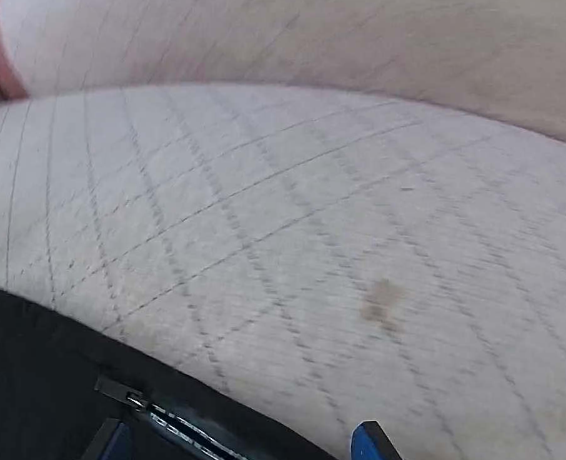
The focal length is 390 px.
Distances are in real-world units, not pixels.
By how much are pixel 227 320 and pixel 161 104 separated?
0.21 m

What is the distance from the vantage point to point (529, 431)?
0.430 ft

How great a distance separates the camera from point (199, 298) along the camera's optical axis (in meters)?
0.19

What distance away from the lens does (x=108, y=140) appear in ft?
0.94

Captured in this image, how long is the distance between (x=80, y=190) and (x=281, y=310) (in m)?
0.18

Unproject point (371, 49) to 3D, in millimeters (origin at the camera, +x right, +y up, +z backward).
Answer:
(66, 135, -257)

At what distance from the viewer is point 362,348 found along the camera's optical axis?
0.16 metres

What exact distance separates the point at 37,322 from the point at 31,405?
0.163 ft

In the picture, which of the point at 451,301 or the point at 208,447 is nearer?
the point at 208,447

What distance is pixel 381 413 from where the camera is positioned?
145 millimetres

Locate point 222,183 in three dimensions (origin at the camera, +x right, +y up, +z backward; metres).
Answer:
(-0.037, 0.029, -0.236)

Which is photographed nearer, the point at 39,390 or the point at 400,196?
the point at 39,390

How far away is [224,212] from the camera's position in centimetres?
22.1

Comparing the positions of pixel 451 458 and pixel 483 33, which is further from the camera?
pixel 483 33

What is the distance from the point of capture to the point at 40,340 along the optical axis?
16.8 centimetres

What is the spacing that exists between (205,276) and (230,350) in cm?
4.4

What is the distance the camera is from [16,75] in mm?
362

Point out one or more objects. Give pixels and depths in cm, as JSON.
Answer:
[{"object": "zipper", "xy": [134, 393], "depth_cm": 13.6}]
